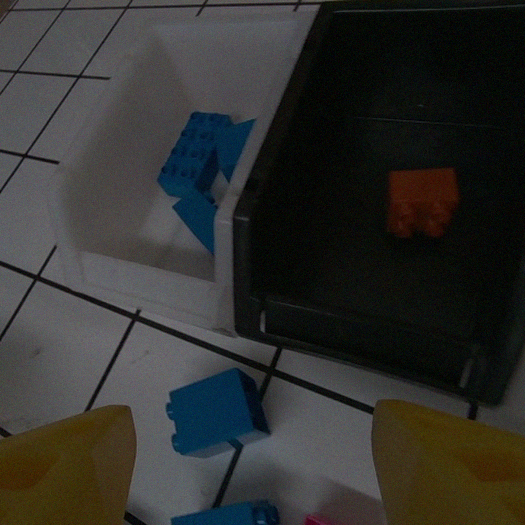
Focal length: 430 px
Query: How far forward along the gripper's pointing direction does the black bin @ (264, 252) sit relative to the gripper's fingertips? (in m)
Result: 0.120
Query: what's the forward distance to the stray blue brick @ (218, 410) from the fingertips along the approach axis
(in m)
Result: 0.088
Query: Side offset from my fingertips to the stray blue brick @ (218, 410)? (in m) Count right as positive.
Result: -0.014
